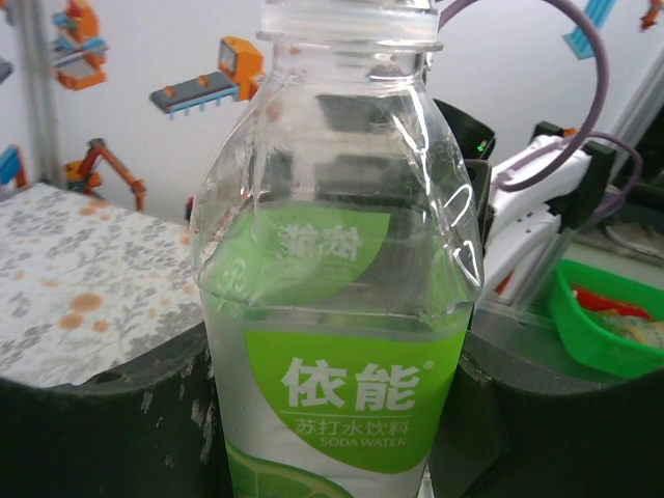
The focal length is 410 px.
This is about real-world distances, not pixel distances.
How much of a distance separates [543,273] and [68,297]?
0.825 m

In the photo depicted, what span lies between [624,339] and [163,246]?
0.800 metres

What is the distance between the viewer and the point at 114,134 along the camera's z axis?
0.805 meters

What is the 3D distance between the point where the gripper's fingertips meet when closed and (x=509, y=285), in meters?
0.789

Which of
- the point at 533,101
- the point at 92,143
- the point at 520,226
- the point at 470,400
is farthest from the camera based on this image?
the point at 92,143

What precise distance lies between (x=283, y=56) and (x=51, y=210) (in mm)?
834

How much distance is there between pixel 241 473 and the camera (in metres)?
0.091

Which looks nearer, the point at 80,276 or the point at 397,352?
the point at 397,352

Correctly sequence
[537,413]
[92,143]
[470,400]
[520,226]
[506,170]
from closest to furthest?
[537,413]
[470,400]
[506,170]
[520,226]
[92,143]

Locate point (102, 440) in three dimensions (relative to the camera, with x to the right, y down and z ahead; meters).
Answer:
(-0.030, 0.026, 0.054)

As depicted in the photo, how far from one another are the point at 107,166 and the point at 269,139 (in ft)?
2.974

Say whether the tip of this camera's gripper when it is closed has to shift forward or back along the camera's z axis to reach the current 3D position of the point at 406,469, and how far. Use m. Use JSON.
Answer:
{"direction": "back", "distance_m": 0.062}

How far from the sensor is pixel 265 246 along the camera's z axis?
70 mm

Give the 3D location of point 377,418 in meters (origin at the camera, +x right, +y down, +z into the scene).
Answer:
(0.009, 0.033, 0.078)

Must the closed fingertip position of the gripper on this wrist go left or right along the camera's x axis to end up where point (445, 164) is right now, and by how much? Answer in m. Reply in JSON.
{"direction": "right", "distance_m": 0.021}

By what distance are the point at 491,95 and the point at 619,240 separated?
0.452 metres

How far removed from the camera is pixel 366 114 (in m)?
0.074

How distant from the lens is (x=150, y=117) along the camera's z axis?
2.553 ft

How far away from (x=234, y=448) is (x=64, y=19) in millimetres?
885

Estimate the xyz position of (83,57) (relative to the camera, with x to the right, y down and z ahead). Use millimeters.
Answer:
(-449, -353, 737)

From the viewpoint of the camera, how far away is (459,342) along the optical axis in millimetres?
78

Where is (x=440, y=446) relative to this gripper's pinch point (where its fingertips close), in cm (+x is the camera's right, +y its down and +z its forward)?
(2.7, 3.0, -4.9)

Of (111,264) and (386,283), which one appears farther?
(111,264)

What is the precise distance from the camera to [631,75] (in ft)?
2.010

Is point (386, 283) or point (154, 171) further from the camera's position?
point (154, 171)

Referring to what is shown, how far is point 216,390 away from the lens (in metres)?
0.093

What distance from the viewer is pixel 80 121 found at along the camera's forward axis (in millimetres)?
803
